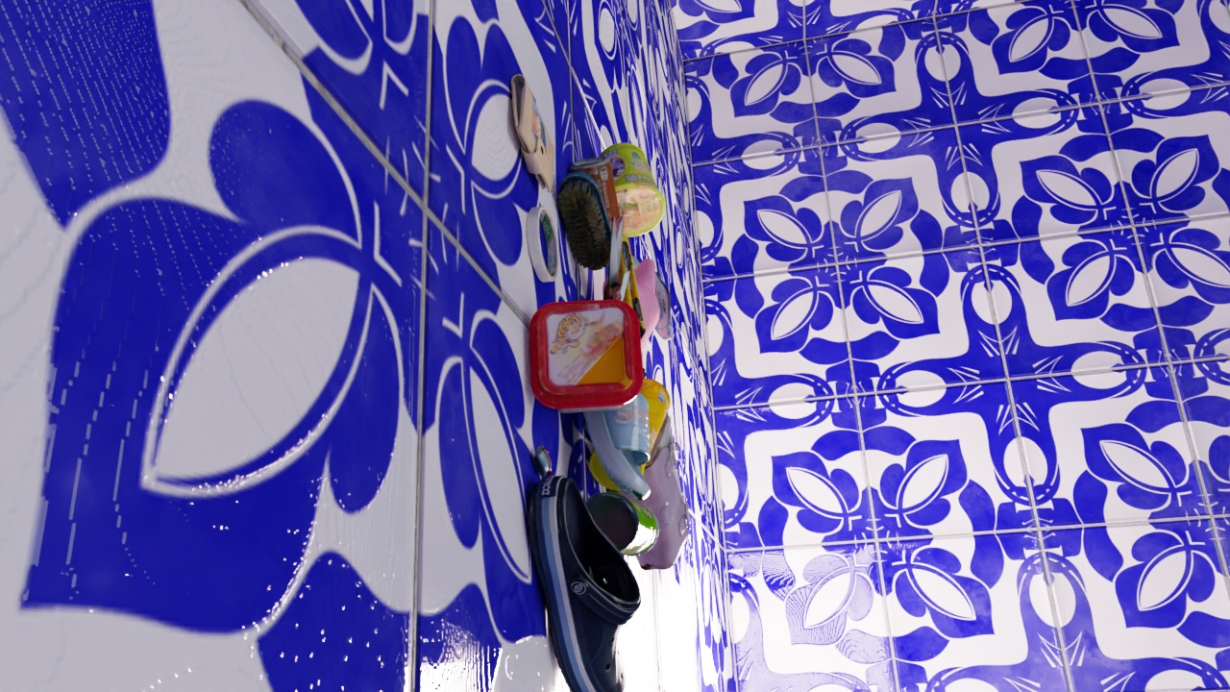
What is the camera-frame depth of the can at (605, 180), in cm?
124.4
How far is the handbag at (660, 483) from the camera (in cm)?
133.3
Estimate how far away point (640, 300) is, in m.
1.25
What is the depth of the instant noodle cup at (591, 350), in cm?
95.9
